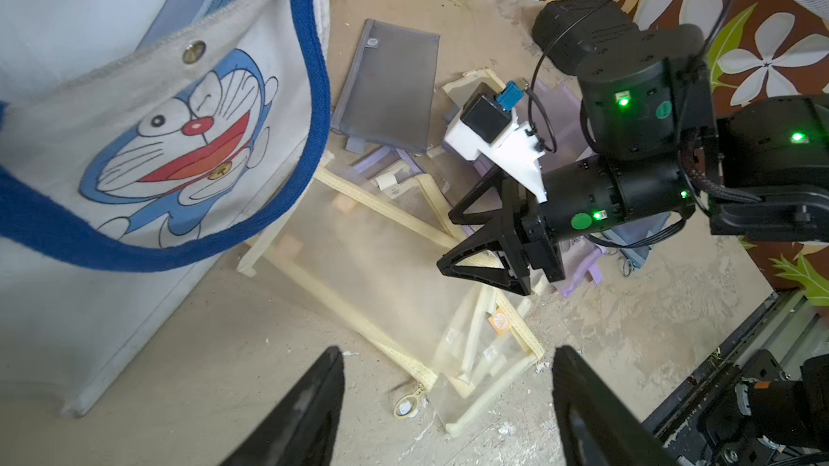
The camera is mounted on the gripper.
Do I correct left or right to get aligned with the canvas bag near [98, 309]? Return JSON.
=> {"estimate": "left"}
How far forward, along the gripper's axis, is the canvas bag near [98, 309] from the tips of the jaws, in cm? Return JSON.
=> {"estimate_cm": 8.5}
